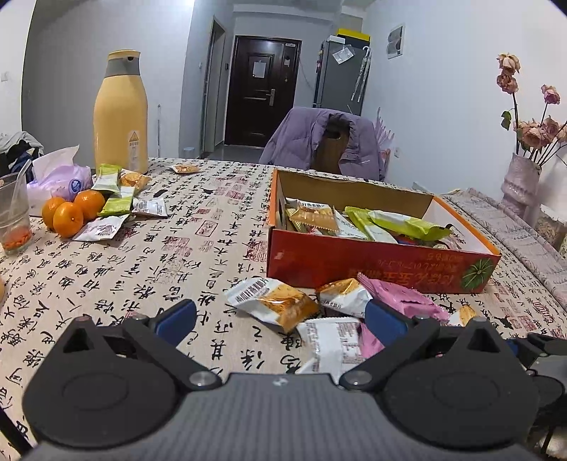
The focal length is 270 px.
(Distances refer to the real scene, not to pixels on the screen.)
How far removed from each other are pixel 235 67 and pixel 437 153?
4.02 m

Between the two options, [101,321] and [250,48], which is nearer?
[101,321]

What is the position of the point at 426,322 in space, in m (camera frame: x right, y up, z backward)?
(0.055, -0.033, -0.086)

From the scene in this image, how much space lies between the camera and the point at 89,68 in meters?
1.96

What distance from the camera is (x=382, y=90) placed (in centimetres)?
215.4

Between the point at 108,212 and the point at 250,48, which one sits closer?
the point at 108,212

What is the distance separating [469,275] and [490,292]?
89 mm

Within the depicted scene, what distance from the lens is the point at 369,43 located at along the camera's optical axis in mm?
2419

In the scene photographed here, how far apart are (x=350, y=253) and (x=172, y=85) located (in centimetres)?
275.8

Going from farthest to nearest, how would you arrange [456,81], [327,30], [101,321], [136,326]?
[327,30] → [456,81] → [101,321] → [136,326]

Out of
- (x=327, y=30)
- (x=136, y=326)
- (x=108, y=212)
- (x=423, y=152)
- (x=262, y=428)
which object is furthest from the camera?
(x=327, y=30)

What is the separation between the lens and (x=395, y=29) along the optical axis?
1706 mm

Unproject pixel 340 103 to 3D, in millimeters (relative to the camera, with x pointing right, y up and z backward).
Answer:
(684, 1550, -2773)

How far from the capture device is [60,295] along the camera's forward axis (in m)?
0.21

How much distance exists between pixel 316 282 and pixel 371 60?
3140 mm

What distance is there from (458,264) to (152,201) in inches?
18.89

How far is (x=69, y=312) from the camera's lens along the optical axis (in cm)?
19.5

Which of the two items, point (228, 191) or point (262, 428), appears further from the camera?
point (228, 191)

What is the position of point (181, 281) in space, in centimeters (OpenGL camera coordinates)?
(-10.8, -4.9, -27.2)

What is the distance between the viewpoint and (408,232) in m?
0.34

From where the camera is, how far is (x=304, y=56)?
3.85 meters

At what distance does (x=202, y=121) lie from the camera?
3272mm

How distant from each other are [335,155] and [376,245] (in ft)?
3.53
